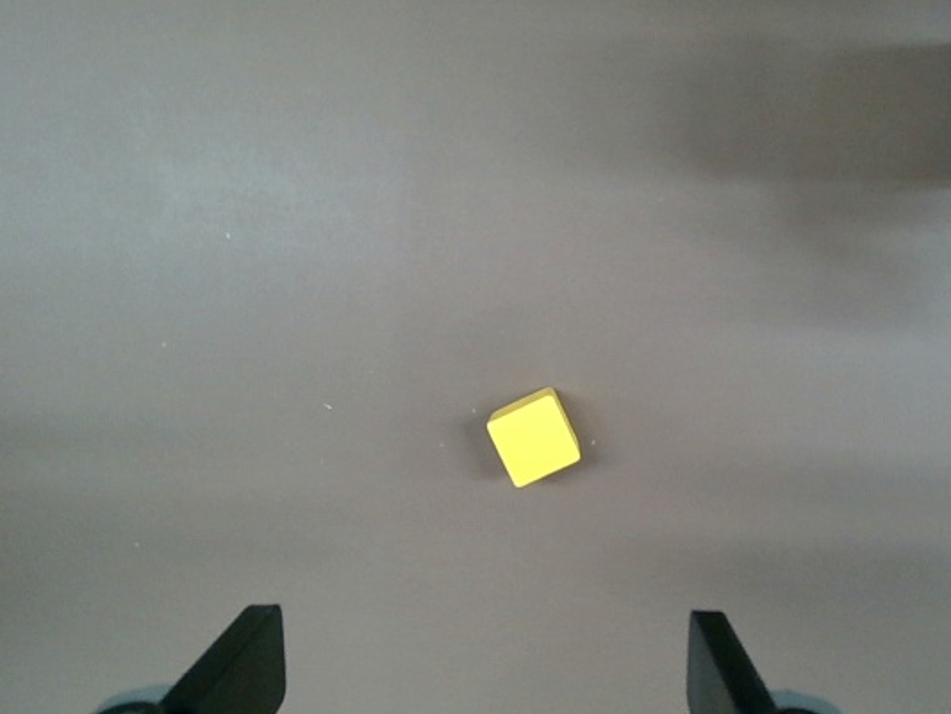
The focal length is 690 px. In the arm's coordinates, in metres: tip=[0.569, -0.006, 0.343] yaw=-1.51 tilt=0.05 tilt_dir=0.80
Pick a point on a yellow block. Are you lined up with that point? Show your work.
Yellow block: pixel (530, 431)
Where the gripper would land: (533, 429)
Offset right in the picture ≈ -0.002 m
Offset up in the picture ≈ -0.001 m
Picture right, in the arm's axes = (cos(yaw), sin(yaw)) = (cos(-1.51), sin(-1.51)) = (0.061, -0.998)
Picture up, in the arm's axes = (-sin(yaw), cos(yaw)) = (0.998, 0.061)
Move = offset right × picture right + offset up × picture up = -0.002 × (0.061, -0.998) + (-0.001) × (0.998, 0.061) = (-0.001, 0.002) m
New position = tip + move = (0.569, -0.006) + (-0.001, 0.002) = (0.568, -0.004) m
Distance to move = √((-0.001)² + 0.002²) = 0.002 m
Lined up (within 0.02 m)? 0.002 < 0.02, so yes
